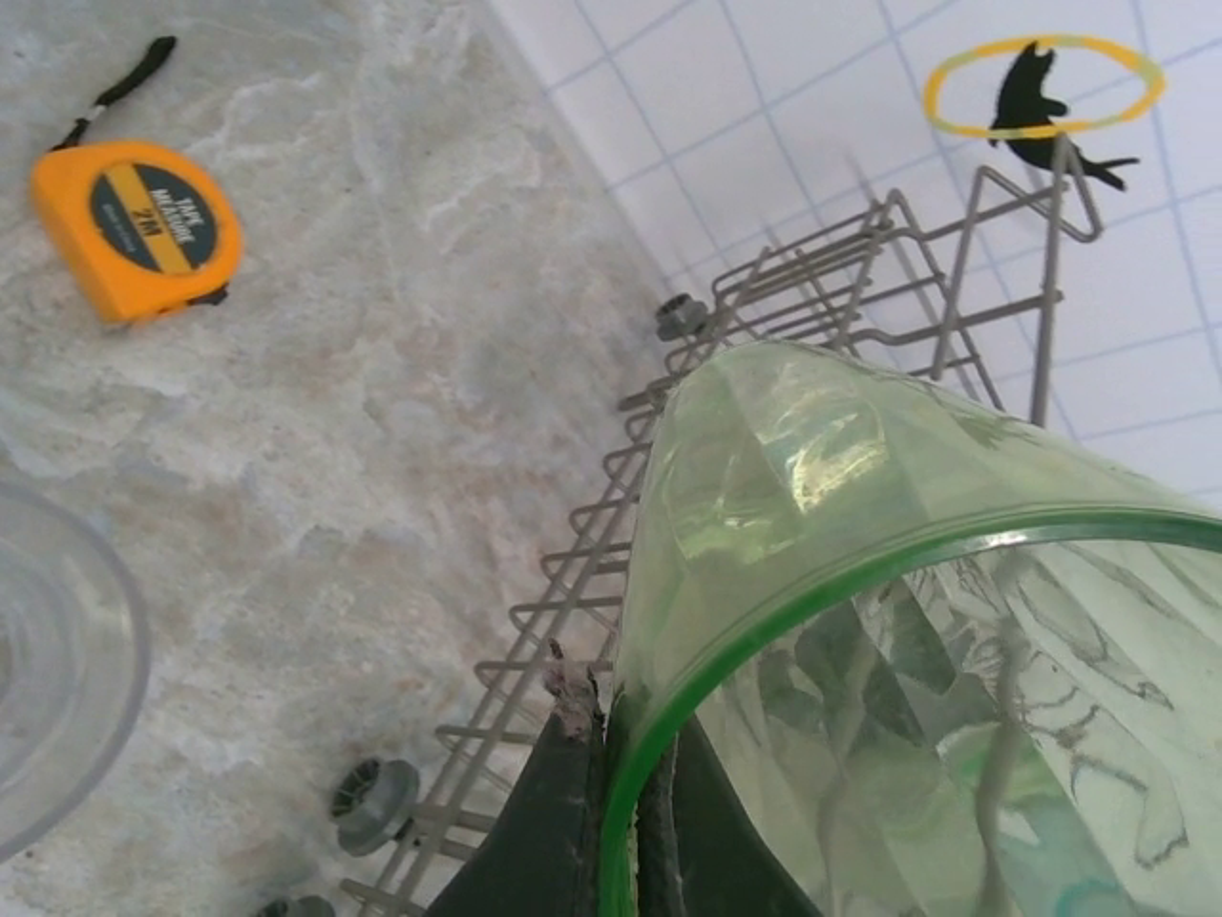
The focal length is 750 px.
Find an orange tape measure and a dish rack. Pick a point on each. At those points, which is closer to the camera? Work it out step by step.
Orange tape measure: pixel (146, 234), depth ≈ 26.0 cm
Dish rack: pixel (902, 316), depth ≈ 49.1 cm
Comparison: 26.0 < 49.1
Closer to the camera: orange tape measure
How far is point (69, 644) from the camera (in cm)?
23.6
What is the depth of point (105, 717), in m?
0.239
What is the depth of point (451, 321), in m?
0.377
